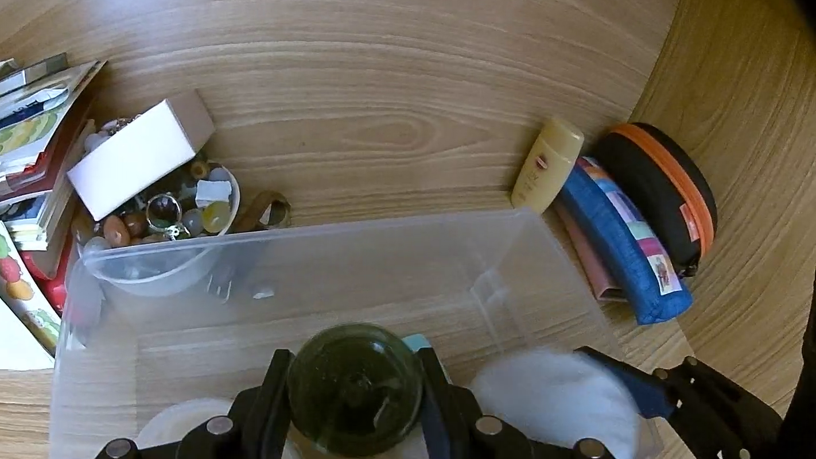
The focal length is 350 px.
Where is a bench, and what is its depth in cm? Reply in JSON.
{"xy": [357, 100], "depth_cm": 22.9}
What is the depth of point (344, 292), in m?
0.210
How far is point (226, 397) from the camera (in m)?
0.177
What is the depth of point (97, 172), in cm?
13.9
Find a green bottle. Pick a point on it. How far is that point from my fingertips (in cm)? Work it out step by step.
Where the fingertips would meet: pixel (356, 362), depth ≈ 13.1 cm
Green bottle: pixel (356, 398), depth ≈ 8.9 cm
Forward = object depth - fingertip depth = 8.9 - 13.1 = -4.2 cm
Right of the fingertips ≈ 0.0 cm
Down from the fingertips ≈ -0.1 cm
Straight-line distance = √(forward² + right² + down²) = √((-4.2)² + 0.0² + (-0.1)²) = 4.2 cm
